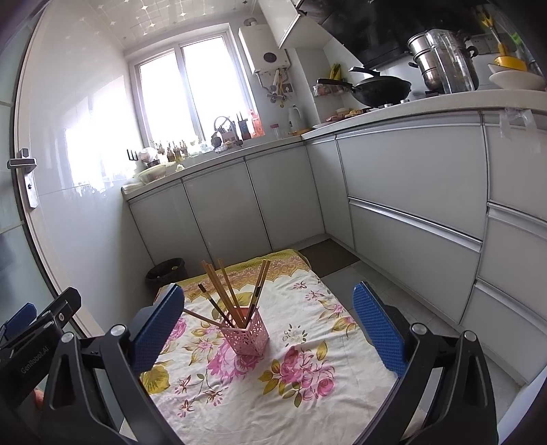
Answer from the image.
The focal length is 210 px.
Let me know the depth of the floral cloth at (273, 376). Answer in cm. From the viewpoint of this photo, the floral cloth at (273, 376) is 35cm away.
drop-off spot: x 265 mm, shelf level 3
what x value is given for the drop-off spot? 265 mm
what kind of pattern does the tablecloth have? it has pink flowers and yellowish leaves on a pale background.
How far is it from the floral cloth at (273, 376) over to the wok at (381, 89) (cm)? The real-world distance between the floral cloth at (273, 376) and the wok at (381, 89) is approximately 111cm.
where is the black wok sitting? the wok is on the countertop, next to a shiny metal pot.
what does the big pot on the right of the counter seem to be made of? shiny metal, probably steel
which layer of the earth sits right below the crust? the mantle
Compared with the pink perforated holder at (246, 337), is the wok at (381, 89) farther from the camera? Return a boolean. True
